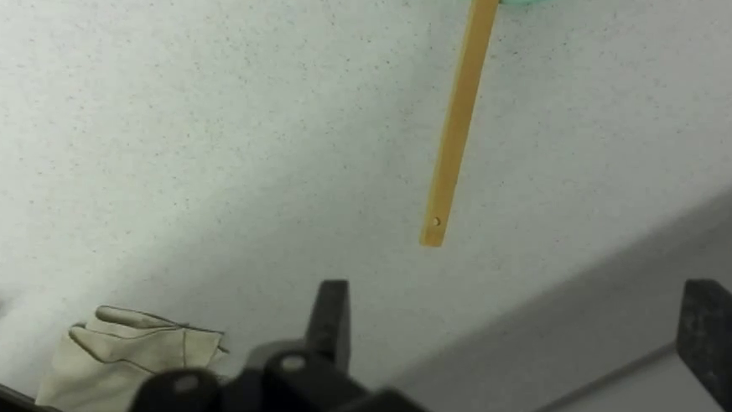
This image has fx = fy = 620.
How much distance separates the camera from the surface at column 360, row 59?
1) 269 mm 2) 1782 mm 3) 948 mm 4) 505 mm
4
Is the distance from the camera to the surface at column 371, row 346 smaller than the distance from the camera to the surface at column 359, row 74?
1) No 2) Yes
1
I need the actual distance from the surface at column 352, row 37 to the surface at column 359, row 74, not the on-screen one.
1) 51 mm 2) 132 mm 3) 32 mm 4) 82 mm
3
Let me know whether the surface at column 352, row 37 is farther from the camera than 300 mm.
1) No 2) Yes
2
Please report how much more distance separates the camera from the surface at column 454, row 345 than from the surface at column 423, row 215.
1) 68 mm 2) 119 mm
2
